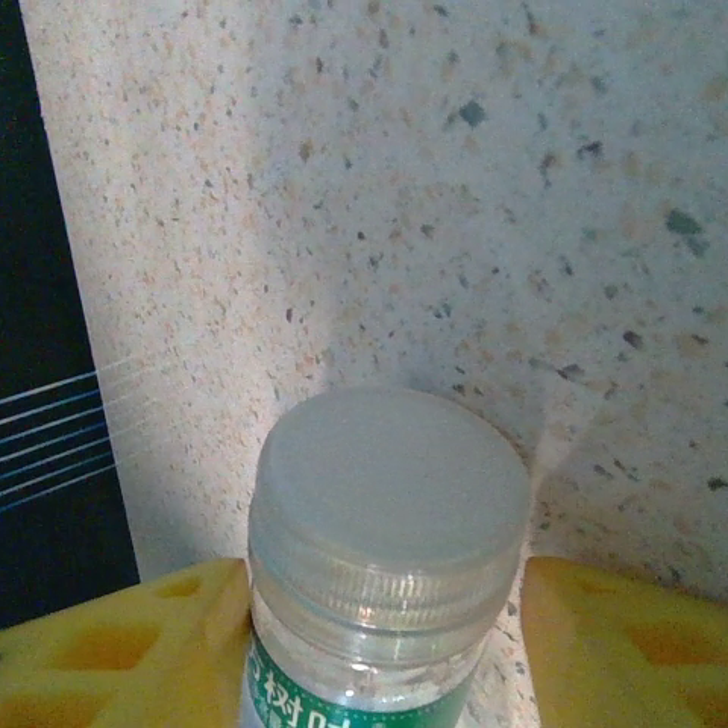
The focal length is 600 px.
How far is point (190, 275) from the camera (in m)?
0.179
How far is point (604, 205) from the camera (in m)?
0.068
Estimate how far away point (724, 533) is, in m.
0.070
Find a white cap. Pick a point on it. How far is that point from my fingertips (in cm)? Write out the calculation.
Where the fingertips would meet: pixel (387, 590), depth ~ 9.3 cm
White cap: pixel (392, 504), depth ~ 7.8 cm
Forward = object depth - fingertip depth = 7.8 - 9.3 = -1.5 cm
Right of the fingertips ~ 0.0 cm
Down from the fingertips ~ -1.7 cm
Total distance = sqrt(forward**2 + right**2 + down**2) = sqrt((-1.5)**2 + 0.0**2 + (-1.7)**2) = 2.3 cm
